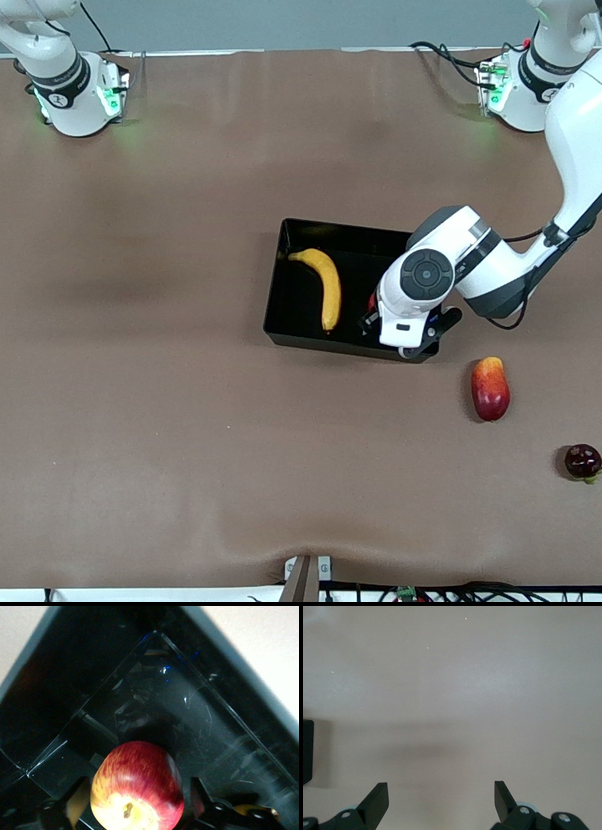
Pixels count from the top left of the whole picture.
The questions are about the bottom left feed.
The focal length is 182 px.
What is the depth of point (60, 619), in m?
0.15
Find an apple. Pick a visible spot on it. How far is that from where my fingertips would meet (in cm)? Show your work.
Where the fingertips would meet: pixel (139, 788), depth ~ 16.4 cm
Apple: pixel (136, 790), depth ~ 11.7 cm
Ahead = object depth - fingertip depth = 11.7 - 16.4 = -4.7 cm
Right of the fingertips ~ 0.1 cm
Down from the fingertips ~ -1.6 cm
Total distance = sqrt(ahead**2 + right**2 + down**2) = sqrt((-4.7)**2 + 0.1**2 + (-1.6)**2) = 5.0 cm
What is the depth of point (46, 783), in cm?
21.6
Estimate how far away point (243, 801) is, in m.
0.19
